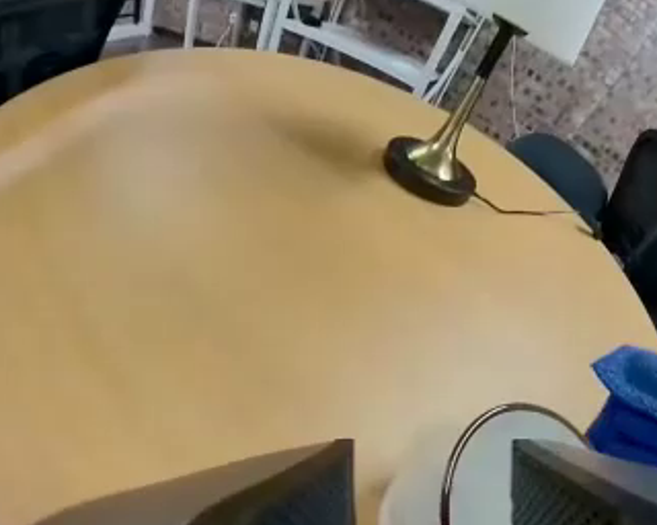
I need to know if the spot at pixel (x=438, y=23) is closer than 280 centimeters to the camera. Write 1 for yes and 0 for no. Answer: 1
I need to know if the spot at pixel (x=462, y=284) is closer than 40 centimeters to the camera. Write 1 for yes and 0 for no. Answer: 1
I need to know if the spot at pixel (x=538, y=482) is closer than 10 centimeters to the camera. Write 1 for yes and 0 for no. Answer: 1
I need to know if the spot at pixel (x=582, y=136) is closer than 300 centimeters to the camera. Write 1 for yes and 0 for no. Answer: 1
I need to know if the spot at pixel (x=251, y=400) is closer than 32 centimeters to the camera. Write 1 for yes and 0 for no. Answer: 1
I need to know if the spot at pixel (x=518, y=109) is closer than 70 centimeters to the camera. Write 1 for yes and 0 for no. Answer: 0
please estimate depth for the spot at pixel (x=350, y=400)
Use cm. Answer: Approximately 18.2 centimeters.
